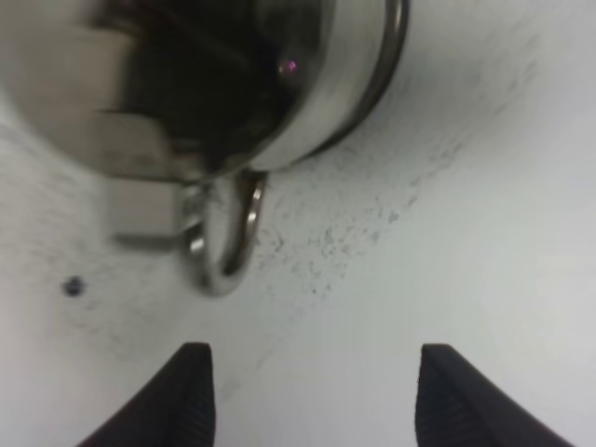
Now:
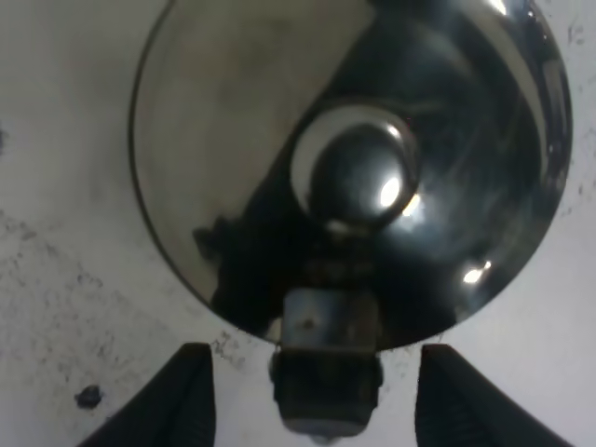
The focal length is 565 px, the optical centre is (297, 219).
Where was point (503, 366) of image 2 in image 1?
[397, 276]
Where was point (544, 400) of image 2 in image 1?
[439, 310]
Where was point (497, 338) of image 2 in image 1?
[390, 248]
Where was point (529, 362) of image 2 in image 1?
[422, 272]
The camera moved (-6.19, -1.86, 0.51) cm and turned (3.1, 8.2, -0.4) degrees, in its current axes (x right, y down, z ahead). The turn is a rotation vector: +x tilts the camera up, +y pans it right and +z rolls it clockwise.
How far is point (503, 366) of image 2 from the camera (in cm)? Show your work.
Match in image 1: (397, 276)
Lens distortion: small
Without the rotation = (397, 276) rotated by (-3.1, -8.2, 0.4) degrees = (315, 306)
Shift in x = 315 - 503 = -188 px
Pixels from centre = 315 - 297 = 18 px
Depth = (focal length * move right - pixels from centre * move ahead) / shift = (565 * (-6.19) - 18 * 0.51) / (-188) = (-3497.35 - 9.18) / (-188) = -3506.53 / (-188) = 18.7 cm
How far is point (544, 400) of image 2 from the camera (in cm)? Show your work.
Match in image 1: (439, 310)
Lens distortion: small
Without the rotation = (439, 310) rotated by (-3.1, -8.2, 0.4) degrees = (356, 340)
Shift in x = 356 - 544 = -188 px
Pixels from centre = 356 - 297 = 59 px
Depth = (focal length * move right - pixels from centre * move ahead) / shift = (565 * (-6.19) - 59 * 0.51) / (-188) = (-3497.35 - 30.09) / (-188) = -3527.44 / (-188) = 18.8 cm
